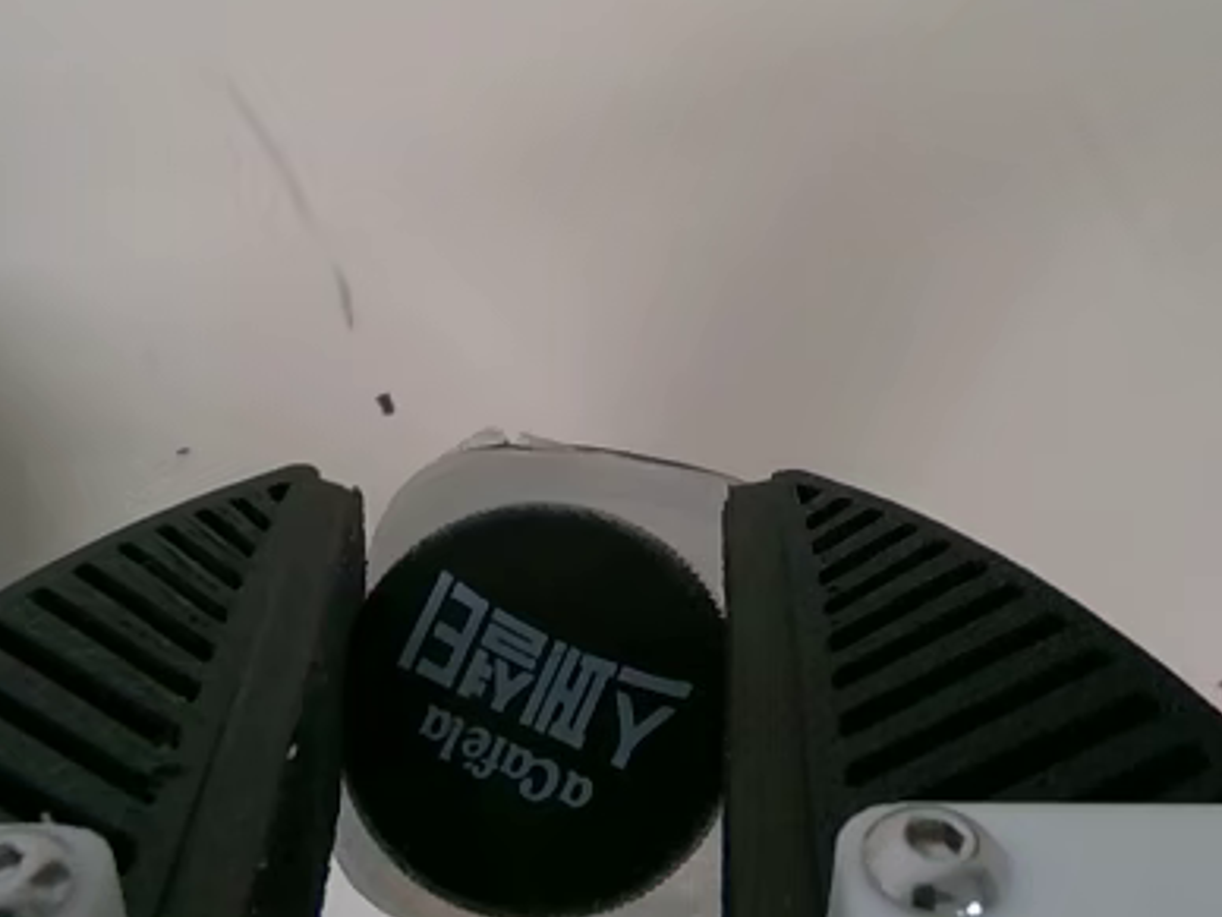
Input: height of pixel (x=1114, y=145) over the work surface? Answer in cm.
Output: 0.0
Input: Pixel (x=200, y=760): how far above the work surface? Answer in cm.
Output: 24.4
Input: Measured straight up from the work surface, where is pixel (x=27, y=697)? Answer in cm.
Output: 24.1
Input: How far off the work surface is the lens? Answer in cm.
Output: 33.2
